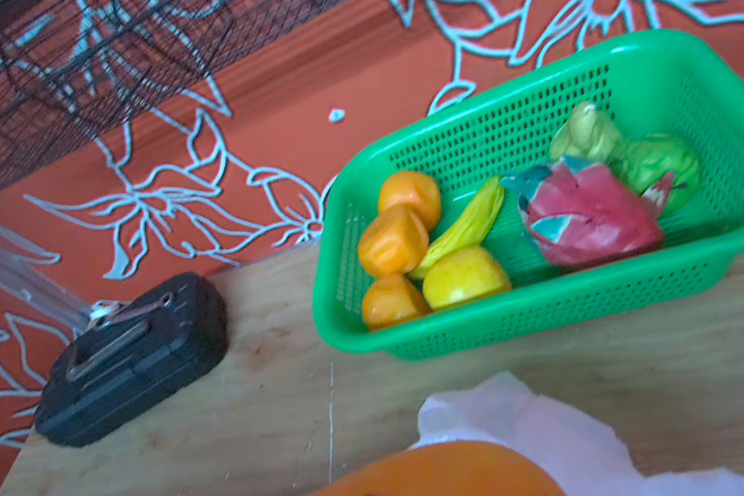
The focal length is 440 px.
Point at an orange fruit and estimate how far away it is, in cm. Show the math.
Pixel: (411, 189)
Opposite edges: (382, 185), (441, 208)
Span in the image = √((441 − 382)² + (208 − 185)²) = 63 px
Actual span ≈ 7.1 cm
Distance = focal length × actual span / span in the image = 440 × 7.1 / 63 = 49.6 cm
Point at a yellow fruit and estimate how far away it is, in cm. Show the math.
Pixel: (467, 276)
Opposite edges: (423, 285), (500, 266)
Span in the image = √((500 − 423)² + (285 − 266)²) = 79 px
Actual span ≈ 6.8 cm
Distance = focal length × actual span / span in the image = 440 × 6.8 / 79 = 37.9 cm
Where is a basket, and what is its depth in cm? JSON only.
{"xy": [653, 78], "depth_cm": 42.9}
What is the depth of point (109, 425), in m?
0.565
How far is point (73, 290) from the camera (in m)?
0.779
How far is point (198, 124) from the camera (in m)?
0.539
